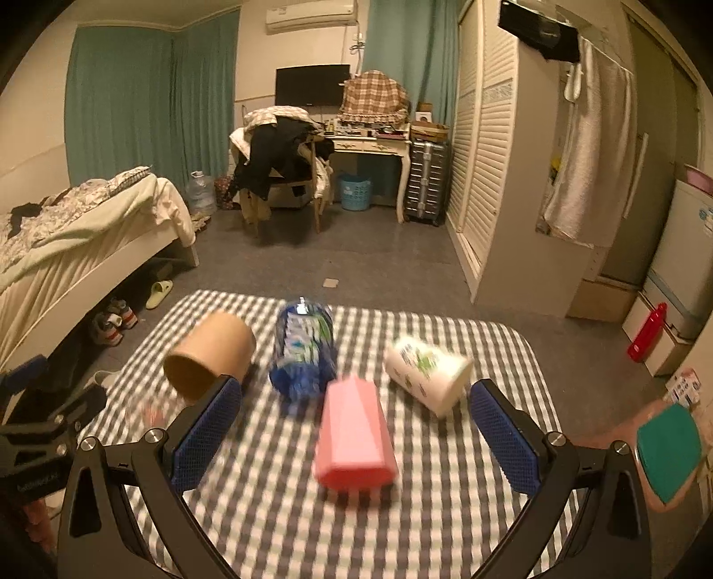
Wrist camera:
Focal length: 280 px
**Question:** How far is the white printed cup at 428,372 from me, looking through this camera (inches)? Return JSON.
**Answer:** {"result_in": 10.1}

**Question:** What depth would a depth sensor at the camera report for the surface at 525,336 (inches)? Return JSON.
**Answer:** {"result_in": 44.5}

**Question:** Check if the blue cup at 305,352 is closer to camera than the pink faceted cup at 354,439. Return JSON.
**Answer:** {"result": false}

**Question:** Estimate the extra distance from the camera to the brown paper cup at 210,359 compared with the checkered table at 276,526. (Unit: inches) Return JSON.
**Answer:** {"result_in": 2.3}

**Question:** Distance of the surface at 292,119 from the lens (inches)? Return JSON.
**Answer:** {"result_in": 53.6}

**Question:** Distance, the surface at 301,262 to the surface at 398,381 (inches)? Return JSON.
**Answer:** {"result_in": 55.4}

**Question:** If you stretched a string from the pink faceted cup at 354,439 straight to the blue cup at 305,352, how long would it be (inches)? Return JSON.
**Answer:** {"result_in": 3.9}

